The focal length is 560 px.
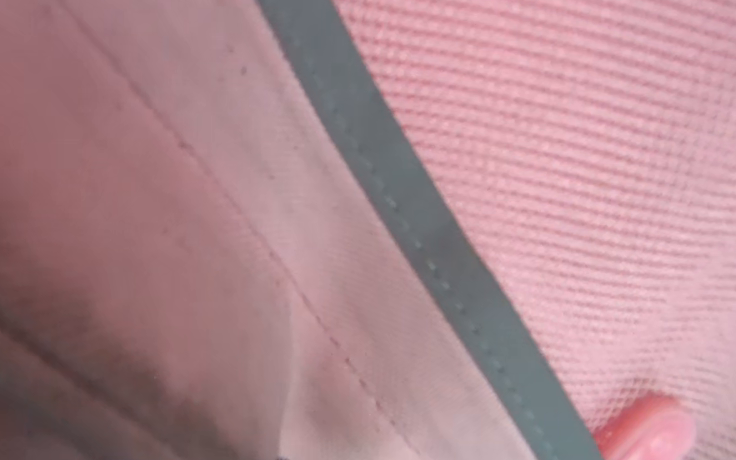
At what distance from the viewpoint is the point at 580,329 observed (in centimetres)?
11.5

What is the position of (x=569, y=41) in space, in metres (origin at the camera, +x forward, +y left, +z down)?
(0.093, -0.030, -0.028)

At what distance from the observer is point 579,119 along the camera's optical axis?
0.322 ft

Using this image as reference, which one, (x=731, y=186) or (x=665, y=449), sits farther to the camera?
(x=665, y=449)

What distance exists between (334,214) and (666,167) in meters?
0.058

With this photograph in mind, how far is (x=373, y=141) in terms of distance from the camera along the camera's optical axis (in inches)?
3.39

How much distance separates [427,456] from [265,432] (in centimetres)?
3.6

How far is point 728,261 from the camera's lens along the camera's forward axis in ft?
0.401

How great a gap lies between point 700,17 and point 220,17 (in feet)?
0.256

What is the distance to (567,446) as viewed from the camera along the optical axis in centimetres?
12.3

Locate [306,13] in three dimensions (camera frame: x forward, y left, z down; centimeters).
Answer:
(7.4, 0.9, -2.7)

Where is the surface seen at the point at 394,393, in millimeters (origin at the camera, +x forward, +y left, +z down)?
(111, -3, 28)

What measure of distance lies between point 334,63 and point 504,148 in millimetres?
32

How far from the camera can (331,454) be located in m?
0.112

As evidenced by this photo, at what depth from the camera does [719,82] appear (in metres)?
0.106

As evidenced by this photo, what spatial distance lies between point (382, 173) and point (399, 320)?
0.027m

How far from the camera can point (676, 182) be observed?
0.110 m

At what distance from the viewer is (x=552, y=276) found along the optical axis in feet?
0.355

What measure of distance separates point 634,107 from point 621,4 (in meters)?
0.016
